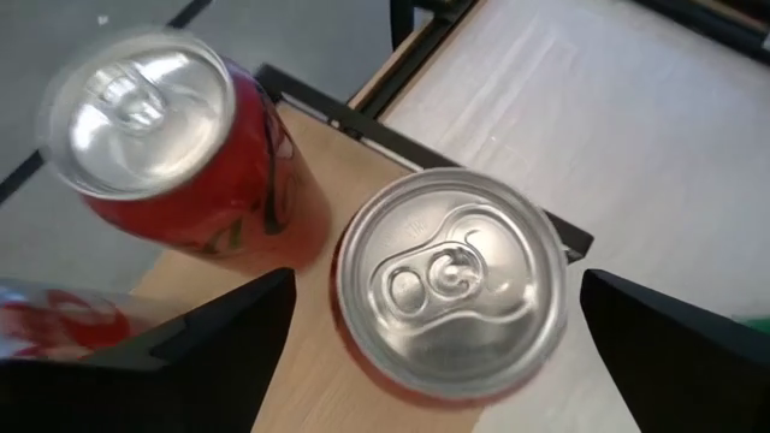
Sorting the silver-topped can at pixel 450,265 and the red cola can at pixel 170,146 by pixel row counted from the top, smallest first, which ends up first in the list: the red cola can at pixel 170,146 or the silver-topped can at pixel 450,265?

the red cola can

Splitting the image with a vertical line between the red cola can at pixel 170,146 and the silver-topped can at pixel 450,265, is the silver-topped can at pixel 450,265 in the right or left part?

right

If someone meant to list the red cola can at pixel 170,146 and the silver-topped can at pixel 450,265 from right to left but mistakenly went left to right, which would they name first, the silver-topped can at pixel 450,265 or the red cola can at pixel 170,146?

the red cola can

